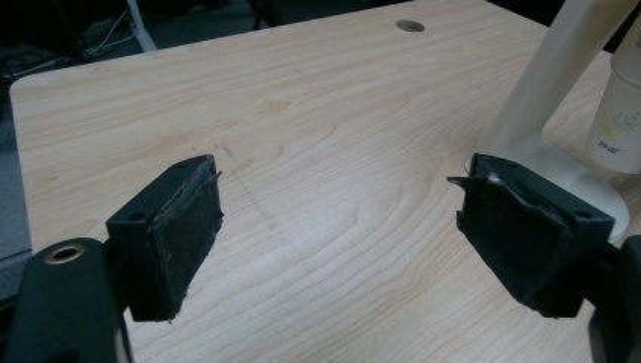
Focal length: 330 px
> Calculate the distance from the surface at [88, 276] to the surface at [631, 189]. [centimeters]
Roughly 43.8 centimeters.
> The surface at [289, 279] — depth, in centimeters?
Depth: 23.1 centimeters.
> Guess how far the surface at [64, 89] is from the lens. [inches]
Looks like 13.9 inches.
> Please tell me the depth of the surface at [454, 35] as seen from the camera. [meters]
The camera is 0.538 meters from the surface at [454, 35].
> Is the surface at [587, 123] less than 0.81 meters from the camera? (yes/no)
Yes
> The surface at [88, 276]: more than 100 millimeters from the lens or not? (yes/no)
No
